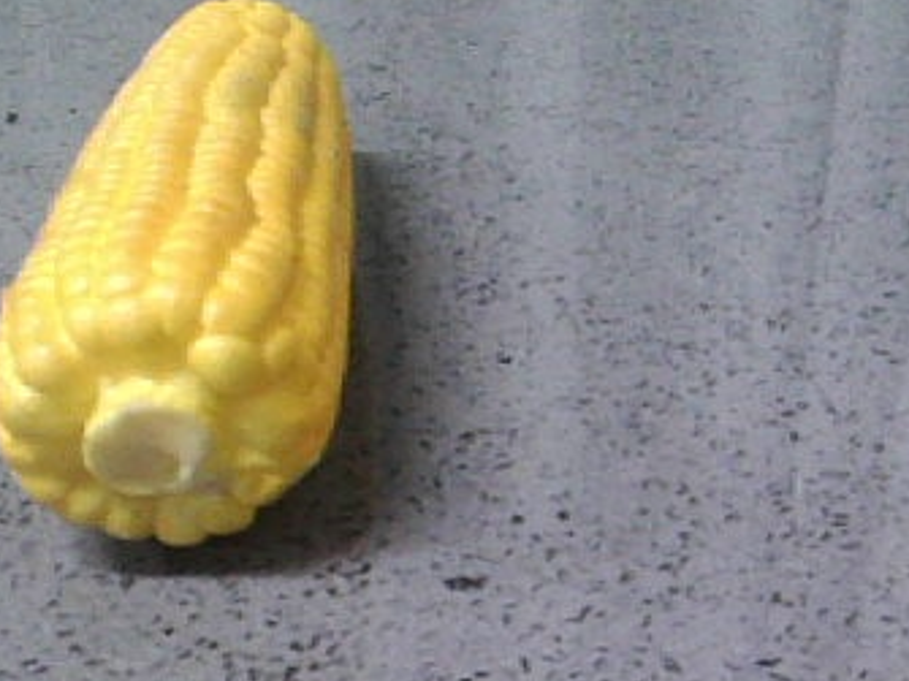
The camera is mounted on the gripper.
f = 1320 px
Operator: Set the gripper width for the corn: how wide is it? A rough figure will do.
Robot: 54 millimeters
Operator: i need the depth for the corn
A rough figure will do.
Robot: 187 millimeters
